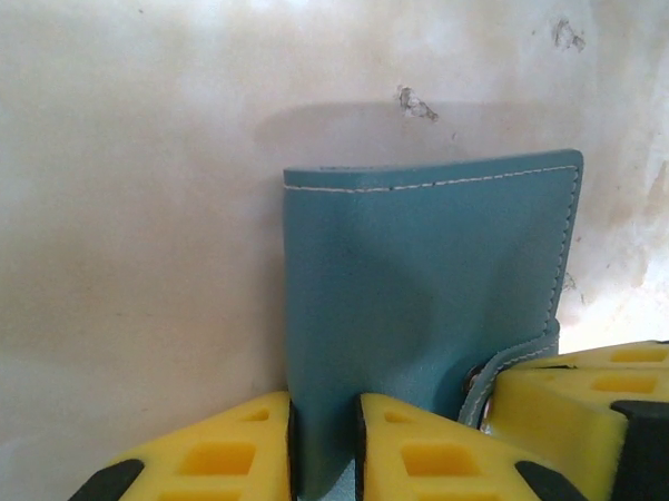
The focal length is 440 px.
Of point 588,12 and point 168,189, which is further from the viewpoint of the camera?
point 588,12

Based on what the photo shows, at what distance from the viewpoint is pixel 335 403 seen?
0.274 ft

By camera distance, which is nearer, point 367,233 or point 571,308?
point 367,233

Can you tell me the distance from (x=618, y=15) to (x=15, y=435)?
0.171 meters

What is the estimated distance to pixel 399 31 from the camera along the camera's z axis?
89mm

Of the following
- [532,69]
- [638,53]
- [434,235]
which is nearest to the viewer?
[434,235]

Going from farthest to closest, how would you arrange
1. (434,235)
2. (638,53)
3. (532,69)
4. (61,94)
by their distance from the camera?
(638,53) > (532,69) > (434,235) > (61,94)

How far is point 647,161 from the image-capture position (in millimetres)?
148

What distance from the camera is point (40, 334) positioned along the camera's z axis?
6.7cm

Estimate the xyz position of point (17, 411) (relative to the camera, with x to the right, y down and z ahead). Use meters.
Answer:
(-0.051, 0.026, 0.068)

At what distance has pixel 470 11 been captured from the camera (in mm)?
97

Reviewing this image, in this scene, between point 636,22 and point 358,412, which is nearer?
point 358,412

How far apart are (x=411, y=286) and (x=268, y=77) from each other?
46 millimetres

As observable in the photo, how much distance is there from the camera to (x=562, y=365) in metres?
0.097

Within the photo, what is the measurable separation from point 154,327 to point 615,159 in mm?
141

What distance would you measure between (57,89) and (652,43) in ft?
0.525

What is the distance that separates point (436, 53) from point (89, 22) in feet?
0.219

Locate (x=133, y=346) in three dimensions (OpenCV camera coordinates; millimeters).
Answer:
(-35, 17, 75)

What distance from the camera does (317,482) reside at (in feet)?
0.284

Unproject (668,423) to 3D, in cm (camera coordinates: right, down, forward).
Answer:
(4.6, 2.4, 6.1)

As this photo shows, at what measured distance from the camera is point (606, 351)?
0.101 meters

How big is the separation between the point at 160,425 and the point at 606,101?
0.472 feet

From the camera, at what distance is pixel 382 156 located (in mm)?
93
